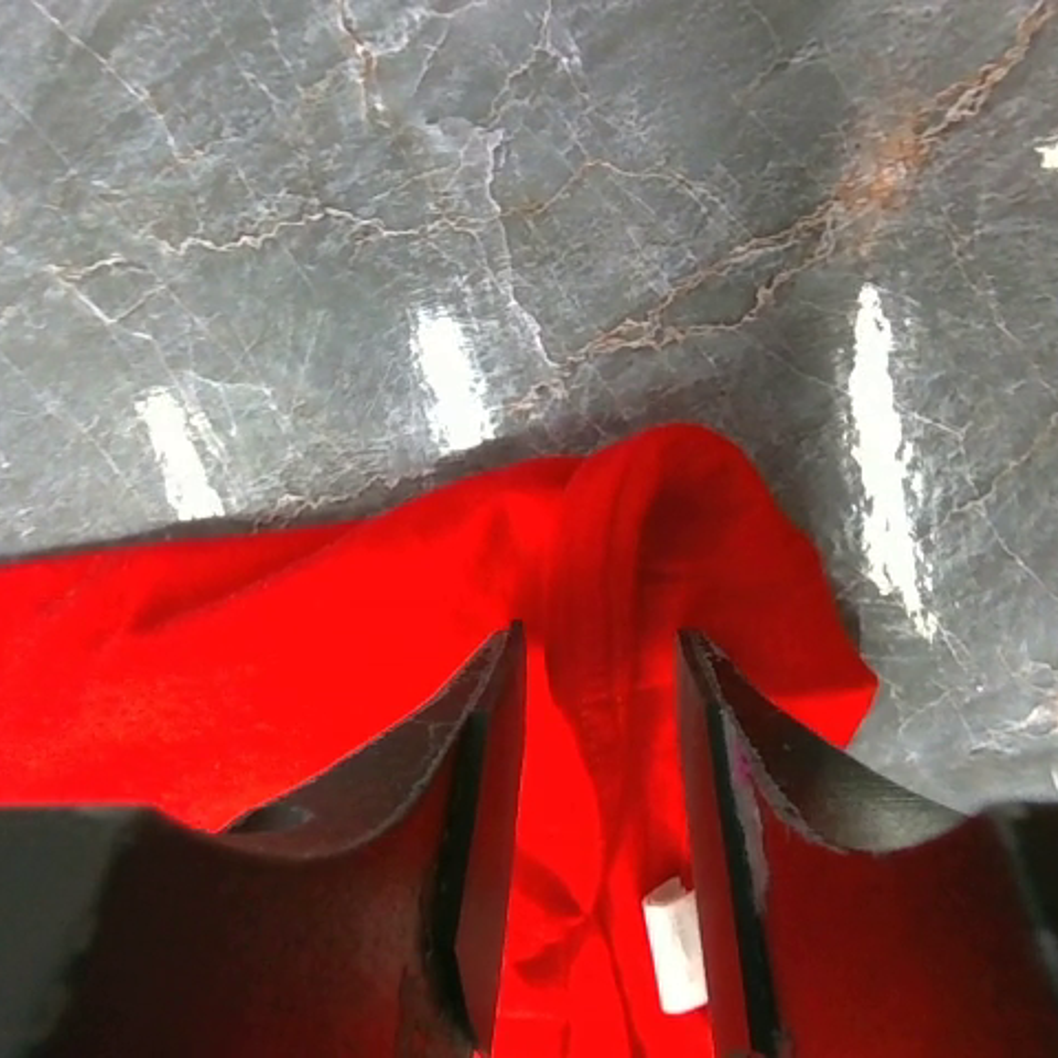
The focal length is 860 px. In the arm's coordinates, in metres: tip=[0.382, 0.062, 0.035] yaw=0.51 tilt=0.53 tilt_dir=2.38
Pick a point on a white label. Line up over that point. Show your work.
White label: pixel (666, 946)
Spot straight below the gripper: (605, 637)
Gap right in the image ≈ 0.012 m
Gap up in the image ≈ -0.074 m
Image right, in the arm's axes = (cos(yaw), sin(yaw)) = (cos(0.51), sin(0.51)) = (0.873, 0.488)
Image up, in the arm's axes = (-sin(yaw), cos(yaw)) = (-0.488, 0.873)
Move = gap right × image right + gap up × image up = 0.012 × (0.873, 0.488) + (-0.074) × (-0.488, 0.873) = (0.047, -0.059) m
Goal = tip + move = (0.382, 0.062) + (0.047, -0.059) = (0.429, 0.003) m
Length of the move = √(0.047² + (-0.059)²) = 0.075 m
Lined up already (within 0.02 m)? 0.075 ≥ 0.02, so no
